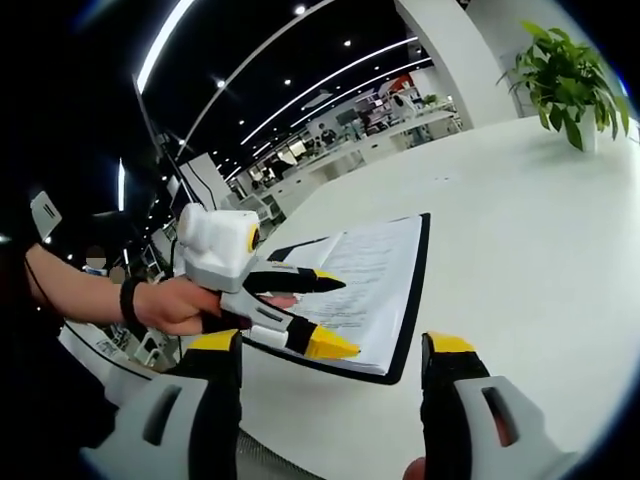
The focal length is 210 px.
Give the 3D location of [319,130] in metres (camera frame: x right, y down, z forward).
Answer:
(-0.237, -3.267, 5.438)

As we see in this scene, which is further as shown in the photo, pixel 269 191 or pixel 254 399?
pixel 269 191

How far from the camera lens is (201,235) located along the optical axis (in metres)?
0.157

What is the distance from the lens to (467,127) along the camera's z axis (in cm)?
203.9

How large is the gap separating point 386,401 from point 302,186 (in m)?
2.793

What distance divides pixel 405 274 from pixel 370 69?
6.847 metres

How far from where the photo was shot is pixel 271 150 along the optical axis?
5365 mm

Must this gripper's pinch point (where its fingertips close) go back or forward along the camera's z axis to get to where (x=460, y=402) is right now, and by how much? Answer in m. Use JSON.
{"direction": "back", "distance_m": 0.086}

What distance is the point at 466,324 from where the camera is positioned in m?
0.171

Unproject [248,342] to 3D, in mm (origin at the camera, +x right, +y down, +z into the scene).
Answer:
(-143, 176, 333)

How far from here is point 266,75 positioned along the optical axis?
10.234 ft

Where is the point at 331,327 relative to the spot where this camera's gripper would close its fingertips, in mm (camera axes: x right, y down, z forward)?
(1, 46, 137)

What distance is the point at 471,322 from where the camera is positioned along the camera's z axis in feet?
0.553

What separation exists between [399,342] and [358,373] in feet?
0.181

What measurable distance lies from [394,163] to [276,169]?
14.703 feet

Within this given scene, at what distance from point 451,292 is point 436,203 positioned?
24.5 centimetres

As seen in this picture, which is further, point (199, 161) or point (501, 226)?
point (199, 161)

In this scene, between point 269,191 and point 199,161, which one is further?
point 199,161

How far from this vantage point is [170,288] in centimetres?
17.1

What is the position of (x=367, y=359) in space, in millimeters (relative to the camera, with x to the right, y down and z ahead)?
(41, 118, 192)

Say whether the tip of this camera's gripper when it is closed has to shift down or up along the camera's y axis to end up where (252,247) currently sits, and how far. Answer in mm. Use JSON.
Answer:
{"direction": "up", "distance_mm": 59}

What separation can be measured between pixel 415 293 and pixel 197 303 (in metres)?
0.248

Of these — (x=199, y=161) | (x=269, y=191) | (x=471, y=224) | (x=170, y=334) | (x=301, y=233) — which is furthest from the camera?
(x=199, y=161)

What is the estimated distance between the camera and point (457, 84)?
1.580 metres

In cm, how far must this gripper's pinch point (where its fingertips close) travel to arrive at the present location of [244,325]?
10.6

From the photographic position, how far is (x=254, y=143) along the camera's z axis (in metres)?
5.142

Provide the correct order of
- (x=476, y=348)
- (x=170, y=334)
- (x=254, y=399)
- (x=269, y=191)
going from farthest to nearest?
(x=269, y=191) > (x=254, y=399) > (x=170, y=334) > (x=476, y=348)
